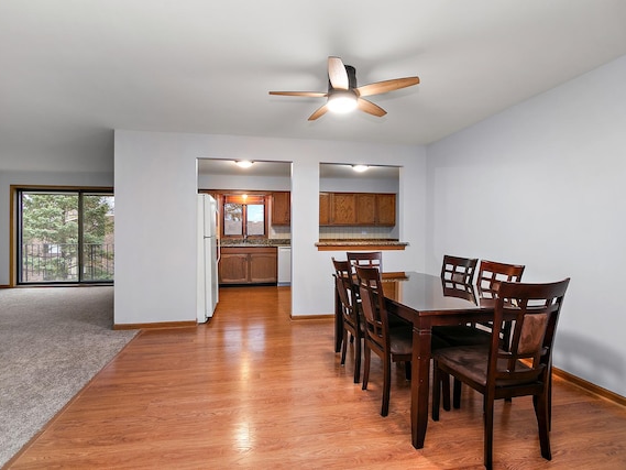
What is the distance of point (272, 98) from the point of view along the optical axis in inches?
112

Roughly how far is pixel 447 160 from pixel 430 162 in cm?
37

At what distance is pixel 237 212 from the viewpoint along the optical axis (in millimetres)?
6916

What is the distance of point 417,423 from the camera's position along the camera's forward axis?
1.72 meters

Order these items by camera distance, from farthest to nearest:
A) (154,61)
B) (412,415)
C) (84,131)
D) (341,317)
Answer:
(84,131) → (341,317) → (154,61) → (412,415)

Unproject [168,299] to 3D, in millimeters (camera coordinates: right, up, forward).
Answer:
(-1790, -803, 3747)

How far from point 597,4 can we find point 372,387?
8.95ft

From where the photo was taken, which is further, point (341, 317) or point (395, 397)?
point (341, 317)

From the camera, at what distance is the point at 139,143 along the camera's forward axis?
3657mm

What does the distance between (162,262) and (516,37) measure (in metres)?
3.93

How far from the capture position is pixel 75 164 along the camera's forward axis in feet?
18.1

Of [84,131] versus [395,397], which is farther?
[84,131]

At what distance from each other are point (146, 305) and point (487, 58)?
4161 mm

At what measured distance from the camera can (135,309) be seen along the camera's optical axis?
144 inches

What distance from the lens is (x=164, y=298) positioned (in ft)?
12.3

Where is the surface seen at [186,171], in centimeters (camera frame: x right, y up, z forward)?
(-158, 80, 378)

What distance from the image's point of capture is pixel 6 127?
3516 millimetres

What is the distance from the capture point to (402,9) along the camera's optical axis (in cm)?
173

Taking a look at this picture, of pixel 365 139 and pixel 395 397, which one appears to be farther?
pixel 365 139

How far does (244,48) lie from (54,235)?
6736 mm

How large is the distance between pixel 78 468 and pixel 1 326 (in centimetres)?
351

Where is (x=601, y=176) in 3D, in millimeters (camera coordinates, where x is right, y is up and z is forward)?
(2127, 432, 2379)

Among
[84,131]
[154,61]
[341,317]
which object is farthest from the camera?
[84,131]
